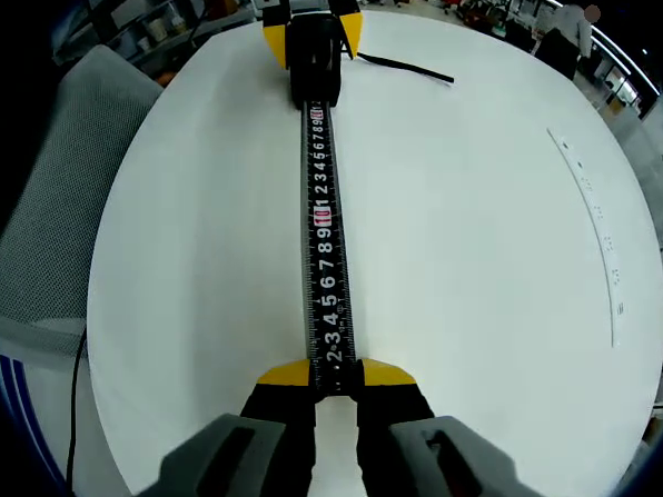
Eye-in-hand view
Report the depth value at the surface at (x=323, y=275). Roughly 12.7 cm from the viewpoint.
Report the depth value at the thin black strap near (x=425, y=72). Roughly 20.6 cm from the viewpoint.
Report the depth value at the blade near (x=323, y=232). Roughly 13.6 cm from the viewpoint.
